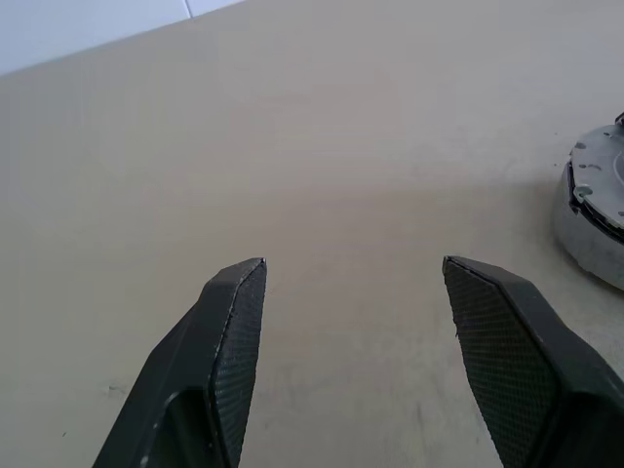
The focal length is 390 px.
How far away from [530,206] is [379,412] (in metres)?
0.140

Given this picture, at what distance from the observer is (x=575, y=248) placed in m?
0.177

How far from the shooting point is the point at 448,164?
23.5 cm

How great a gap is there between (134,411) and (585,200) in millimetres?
193

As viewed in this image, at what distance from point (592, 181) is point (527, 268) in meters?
0.050

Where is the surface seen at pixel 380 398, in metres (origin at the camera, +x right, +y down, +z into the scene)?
(0.026, 0.061, 0.144)

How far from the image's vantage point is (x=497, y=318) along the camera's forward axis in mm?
73

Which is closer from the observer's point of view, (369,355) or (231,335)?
(231,335)

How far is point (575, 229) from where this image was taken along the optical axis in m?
0.176

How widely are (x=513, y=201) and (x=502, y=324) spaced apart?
16.1 centimetres

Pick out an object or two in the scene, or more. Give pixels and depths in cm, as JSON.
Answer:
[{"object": "motor housing", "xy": [592, 219], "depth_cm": 16.9}]

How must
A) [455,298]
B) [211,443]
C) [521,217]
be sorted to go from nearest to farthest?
[211,443]
[455,298]
[521,217]

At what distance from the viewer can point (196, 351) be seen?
0.064 metres

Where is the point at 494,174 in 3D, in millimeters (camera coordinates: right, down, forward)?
(108, -38, 224)

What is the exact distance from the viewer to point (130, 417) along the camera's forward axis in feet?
0.184

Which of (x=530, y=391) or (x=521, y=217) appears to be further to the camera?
(x=521, y=217)

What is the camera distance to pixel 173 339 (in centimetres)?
6.7

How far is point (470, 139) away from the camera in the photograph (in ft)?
0.811
